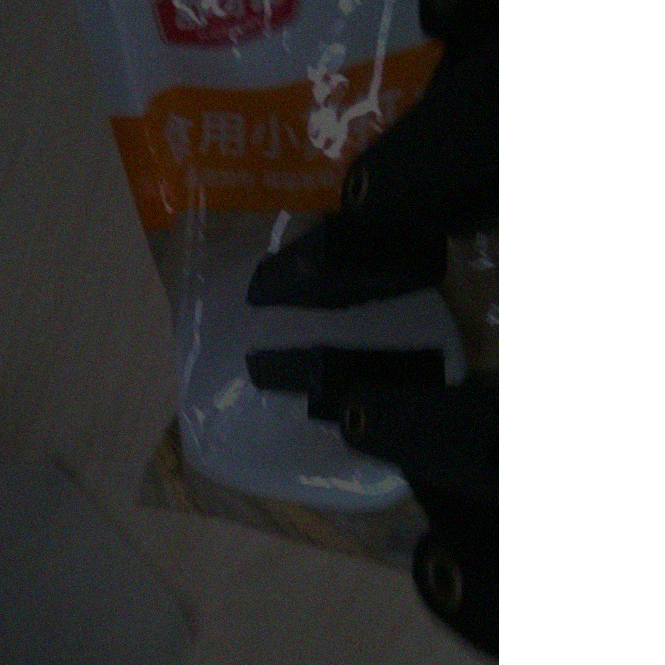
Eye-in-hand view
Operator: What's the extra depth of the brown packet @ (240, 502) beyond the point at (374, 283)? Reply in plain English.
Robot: 8.0 centimeters, approximately.
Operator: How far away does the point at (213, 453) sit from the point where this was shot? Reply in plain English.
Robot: The point at (213, 453) sits about 14.1 centimeters away.
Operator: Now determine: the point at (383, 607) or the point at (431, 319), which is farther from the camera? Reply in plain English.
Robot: The point at (383, 607) is further.
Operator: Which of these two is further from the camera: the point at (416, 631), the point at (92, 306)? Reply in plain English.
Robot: That would be the point at (92, 306).
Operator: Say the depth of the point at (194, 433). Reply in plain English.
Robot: Maybe 14.1 centimeters.
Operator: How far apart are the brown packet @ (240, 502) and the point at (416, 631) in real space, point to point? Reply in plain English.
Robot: Estimated: 7.2 centimeters.
